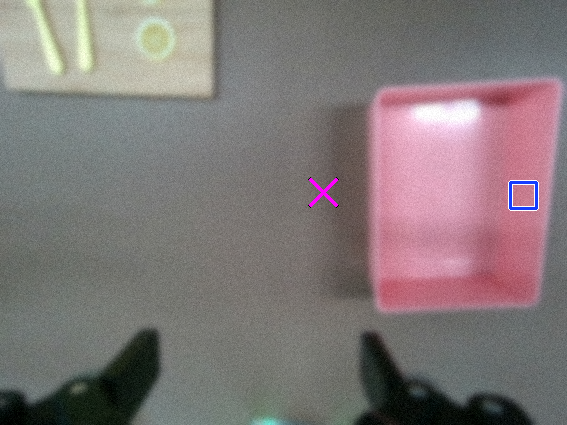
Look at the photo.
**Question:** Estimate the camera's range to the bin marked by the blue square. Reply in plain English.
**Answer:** In camera coordinates, the bin marked by the blue square has a depth of 0.51 meters.

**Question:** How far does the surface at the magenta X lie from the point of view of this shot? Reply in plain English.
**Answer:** The surface at the magenta X lies at roughly 0.57 meters from the camera.

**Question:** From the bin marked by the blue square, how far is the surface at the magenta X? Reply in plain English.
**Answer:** From the bin marked by the blue square to the surface at the magenta X it is 0.30 meters.

